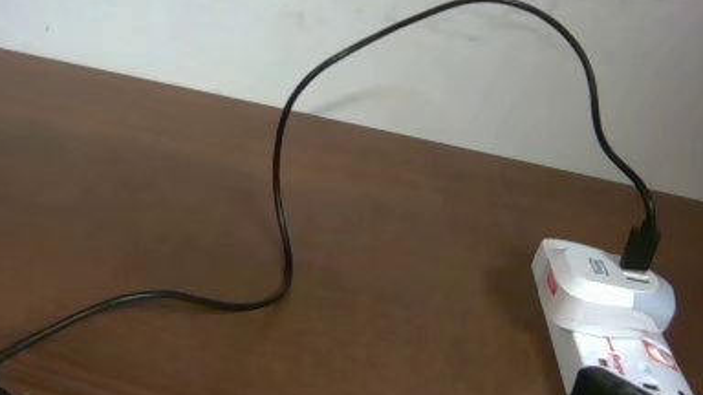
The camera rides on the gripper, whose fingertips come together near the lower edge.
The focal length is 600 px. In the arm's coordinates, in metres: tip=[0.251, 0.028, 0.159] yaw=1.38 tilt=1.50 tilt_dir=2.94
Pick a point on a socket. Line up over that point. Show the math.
Socket: pixel (603, 311)
Where the gripper would land: below the picture
Gap right in the picture ≈ 0.203 m
Gap up in the picture ≈ 0.197 m
Picture right, in the arm's axes = (cos(yaw), sin(yaw)) = (cos(1.38), sin(1.38)) = (0.190, 0.982)
Picture up, in the arm's axes = (-sin(yaw), cos(yaw)) = (-0.982, 0.190)
Move = gap right * picture right + gap up * picture up = 0.203 * (0.190, 0.982) + 0.197 * (-0.982, 0.190) = (-0.155, 0.237) m
Goal = tip + move = (0.251, 0.028) + (-0.155, 0.237) = (0.096, 0.265) m
Distance to move = sqrt((-0.155)^2 + 0.237^2) = 0.283 m
Lined up before the move (within 0.02 m)? 0.283 >= 0.02, so no
